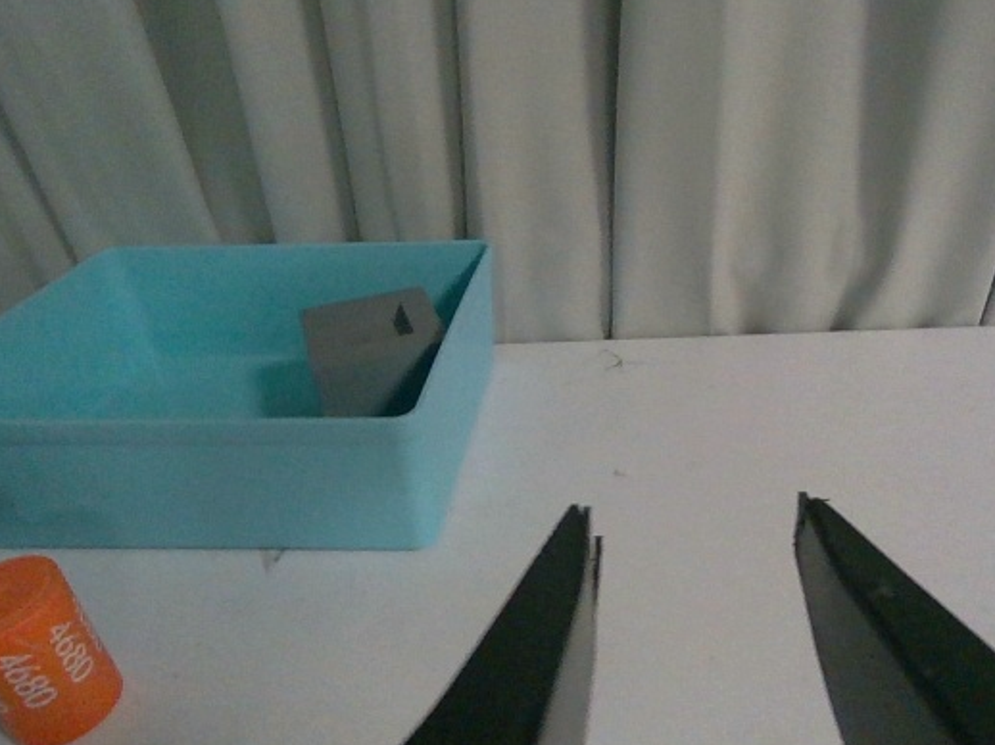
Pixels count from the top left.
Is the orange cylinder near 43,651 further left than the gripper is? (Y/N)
Y

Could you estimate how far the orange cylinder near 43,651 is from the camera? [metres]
approx. 0.327 m

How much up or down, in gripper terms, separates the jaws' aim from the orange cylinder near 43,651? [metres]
0.208 m down

